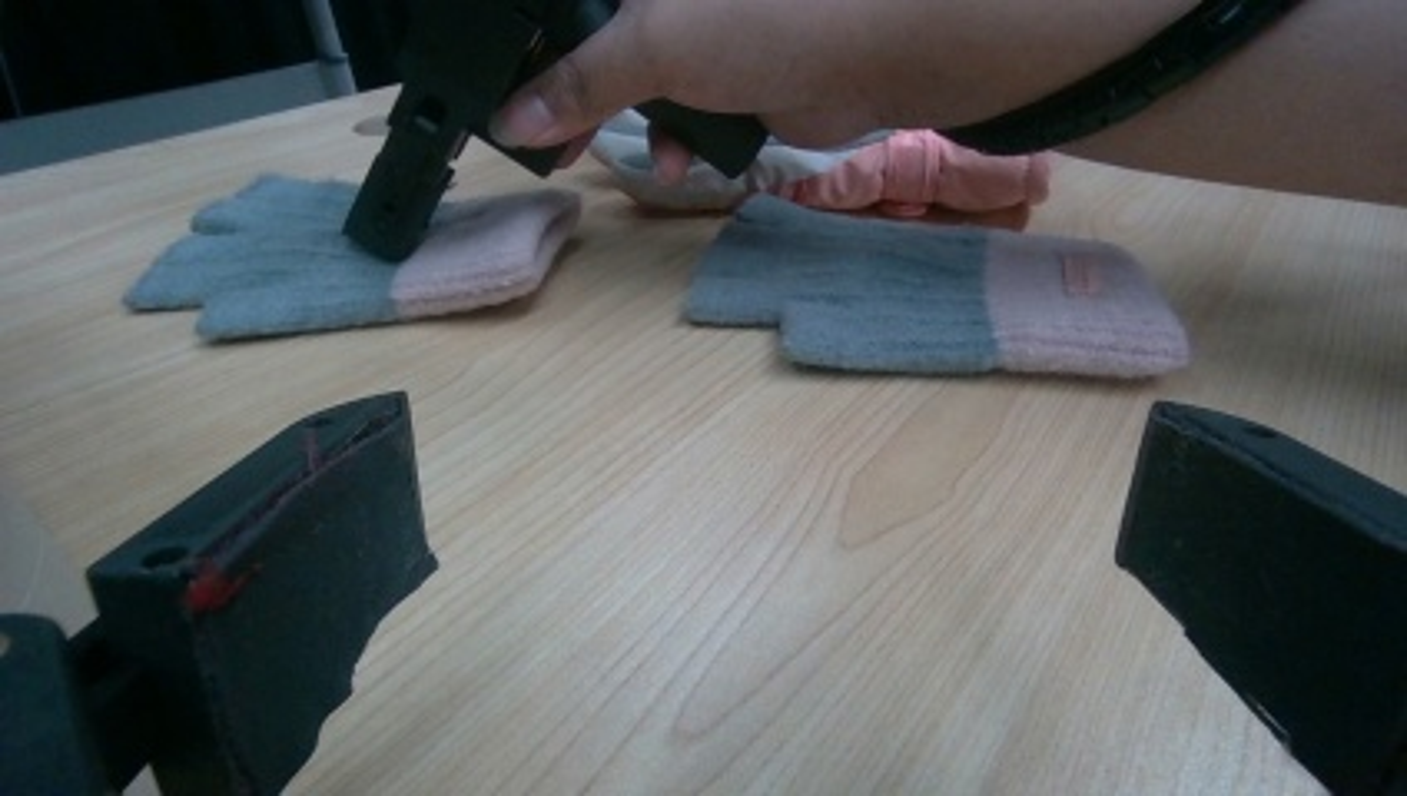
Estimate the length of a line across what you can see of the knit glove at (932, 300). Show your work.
Physical span ≈ 15.4 cm
Edge pixels: (697, 268), (1184, 335)
Span in pixels = sqrt((1184 - 697)^2 + (335 - 268)^2) = 492 px
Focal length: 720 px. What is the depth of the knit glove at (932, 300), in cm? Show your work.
Depth = focal length * physical span / span in pixels = 720 * 15.4 / 492 = 22.5 cm
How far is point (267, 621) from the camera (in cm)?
6.4
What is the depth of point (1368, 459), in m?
0.19
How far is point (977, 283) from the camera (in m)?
0.24
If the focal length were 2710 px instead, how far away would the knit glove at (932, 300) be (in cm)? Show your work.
Depth = focal length * physical span / span in pixels = 2710 * 15.4 / 492 = 84.8 cm
